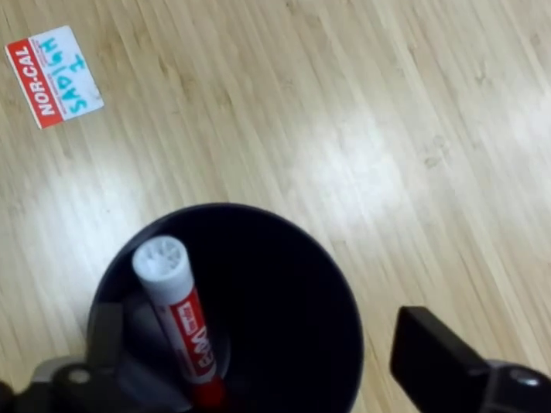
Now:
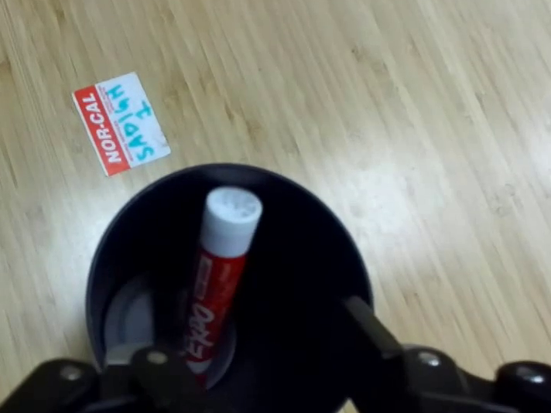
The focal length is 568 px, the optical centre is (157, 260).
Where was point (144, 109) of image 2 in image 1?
[77, 62]
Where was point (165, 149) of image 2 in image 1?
[99, 102]
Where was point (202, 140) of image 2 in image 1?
[135, 92]
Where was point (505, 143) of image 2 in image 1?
[436, 95]
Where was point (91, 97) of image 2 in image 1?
[24, 50]
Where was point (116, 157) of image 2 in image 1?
[49, 109]
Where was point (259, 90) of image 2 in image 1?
[193, 44]
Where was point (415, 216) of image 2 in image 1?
[345, 167]
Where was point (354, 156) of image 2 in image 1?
[286, 108]
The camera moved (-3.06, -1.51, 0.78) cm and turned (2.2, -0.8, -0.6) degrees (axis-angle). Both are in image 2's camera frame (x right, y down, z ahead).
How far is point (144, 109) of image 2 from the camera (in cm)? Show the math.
In image 1: (77, 62)
Lens distortion: small
Corrected for the turn = (77, 62) rotated by (-2.2, 0.8, 0.6) degrees = (88, 86)
Shift in x = 88 - 144 = -56 px
Pixels from centre = 88 - 157 = -69 px
Depth = (focal length * move right - pixels from centre * move ahead) / shift = (568 * (-3.06) - (-69) * 0.78) / (-56) = (-1738.08 - (-53.82)) / (-56) = -1684.26 / (-56) = 30.1 cm
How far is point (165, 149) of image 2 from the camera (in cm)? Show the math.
In image 1: (99, 102)
Lens distortion: small
Corrected for the turn = (99, 102) rotated by (-2.2, 0.8, 0.6) degrees = (109, 125)
Shift in x = 109 - 165 = -56 px
Pixels from centre = 109 - 157 = -48 px
Depth = (focal length * move right - pixels from centre * move ahead) / shift = (568 * (-3.06) - (-48) * 0.78) / (-56) = (-1738.08 - (-37.44)) / (-56) = -1700.64 / (-56) = 30.4 cm
